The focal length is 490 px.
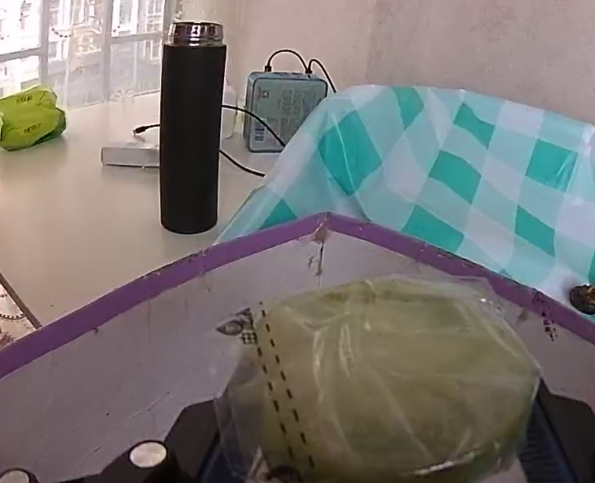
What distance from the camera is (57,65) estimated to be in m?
1.054

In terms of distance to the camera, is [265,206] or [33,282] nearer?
[265,206]

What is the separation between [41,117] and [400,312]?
0.836 m

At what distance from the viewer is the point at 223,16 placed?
3.464 ft

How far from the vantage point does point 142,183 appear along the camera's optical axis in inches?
25.41

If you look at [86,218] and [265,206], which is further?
[86,218]

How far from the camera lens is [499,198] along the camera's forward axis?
0.529 m

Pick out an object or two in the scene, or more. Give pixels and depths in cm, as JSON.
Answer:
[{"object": "green packet", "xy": [28, 119], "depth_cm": 74.2}, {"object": "open purple-rimmed box", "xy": [72, 351], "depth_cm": 24.8}, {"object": "black flask", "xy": [189, 127], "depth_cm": 48.2}]

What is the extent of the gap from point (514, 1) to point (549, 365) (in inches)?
34.66

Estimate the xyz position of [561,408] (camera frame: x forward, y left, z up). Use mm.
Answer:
(85, -52, -34)

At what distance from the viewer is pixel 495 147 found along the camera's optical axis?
1.912ft

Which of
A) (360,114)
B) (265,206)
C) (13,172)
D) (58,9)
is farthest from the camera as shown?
(58,9)

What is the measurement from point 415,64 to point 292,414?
1.070 meters

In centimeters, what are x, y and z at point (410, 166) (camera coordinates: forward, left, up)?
(48.3, -11.3, 7.5)

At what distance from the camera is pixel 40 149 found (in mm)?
742

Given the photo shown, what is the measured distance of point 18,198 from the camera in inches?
22.89

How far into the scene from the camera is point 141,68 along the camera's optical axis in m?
1.228

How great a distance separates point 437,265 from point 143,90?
3.789 feet
